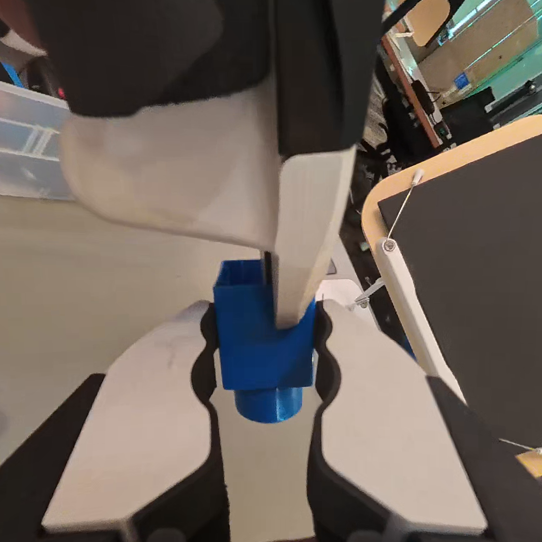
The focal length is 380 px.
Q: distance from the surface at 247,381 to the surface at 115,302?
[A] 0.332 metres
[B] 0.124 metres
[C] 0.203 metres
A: C
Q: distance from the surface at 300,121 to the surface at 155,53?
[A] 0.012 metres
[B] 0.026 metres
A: B
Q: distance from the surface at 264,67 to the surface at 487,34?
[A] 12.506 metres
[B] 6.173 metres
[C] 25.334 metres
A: B
